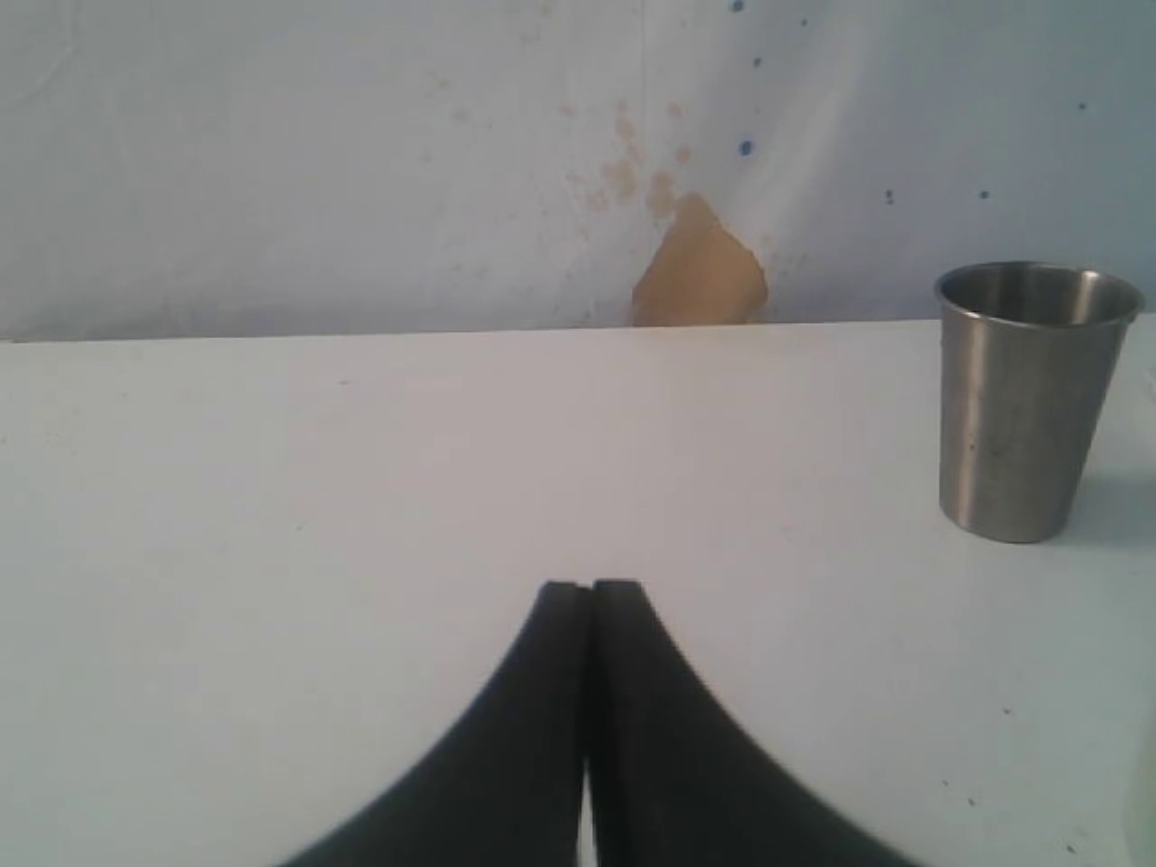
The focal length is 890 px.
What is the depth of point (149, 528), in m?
0.51
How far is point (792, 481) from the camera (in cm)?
51.2
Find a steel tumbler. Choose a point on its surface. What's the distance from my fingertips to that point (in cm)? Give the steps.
Where the fingertips would meet: pixel (587, 631), depth ~ 12.0 cm
Steel tumbler: pixel (1023, 400), depth ~ 39.9 cm
Forward = object depth - fingertip depth = 39.9 - 12.0 = 27.9 cm
Right of the fingertips ~ 19.8 cm
Down from the fingertips ~ -2.9 cm
Straight-line distance = sqrt(forward**2 + right**2 + down**2) = sqrt(27.9**2 + 19.8**2 + (-2.9)**2) = 34.3 cm
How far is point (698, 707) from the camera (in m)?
0.08
